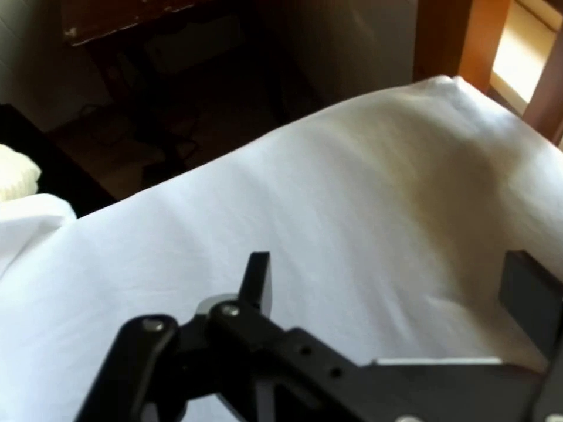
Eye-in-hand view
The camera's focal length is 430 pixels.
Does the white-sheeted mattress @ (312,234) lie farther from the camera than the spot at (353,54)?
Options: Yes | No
No
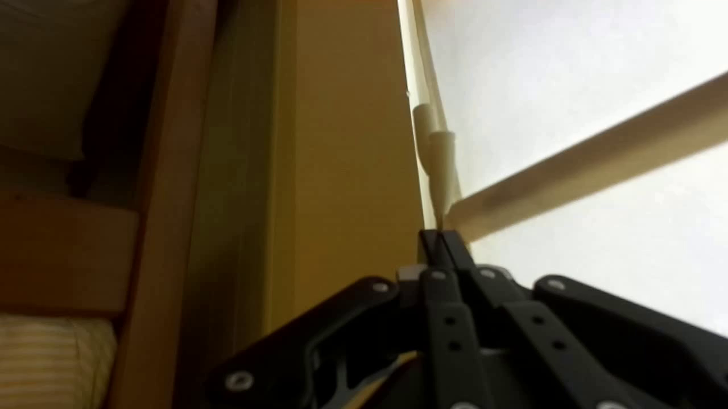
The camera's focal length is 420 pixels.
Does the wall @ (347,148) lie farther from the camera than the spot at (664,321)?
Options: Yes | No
Yes
